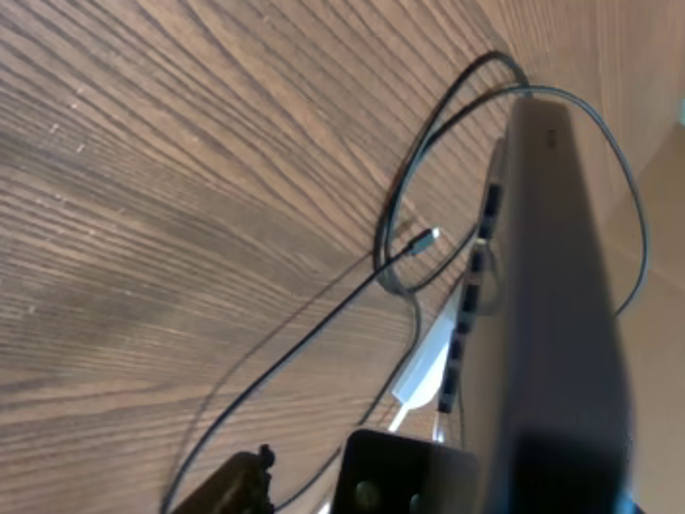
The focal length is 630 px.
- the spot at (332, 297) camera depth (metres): 0.43
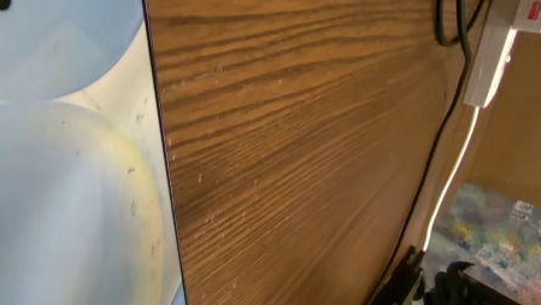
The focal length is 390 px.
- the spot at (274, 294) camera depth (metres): 0.22
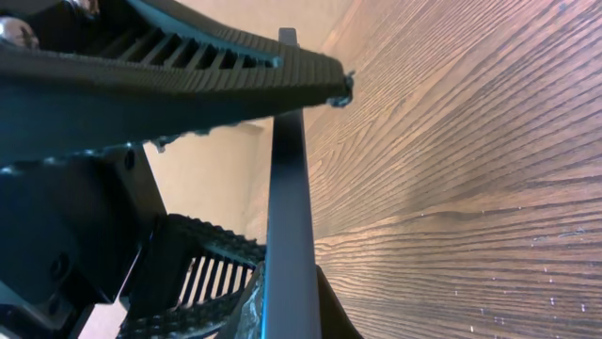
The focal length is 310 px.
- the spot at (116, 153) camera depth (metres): 0.12
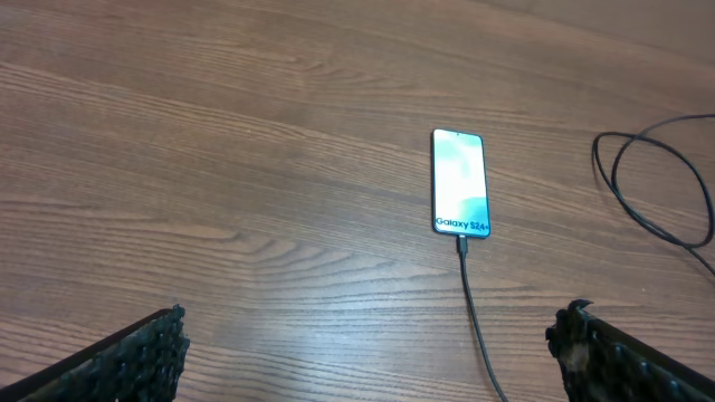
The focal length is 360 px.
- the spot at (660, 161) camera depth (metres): 0.59
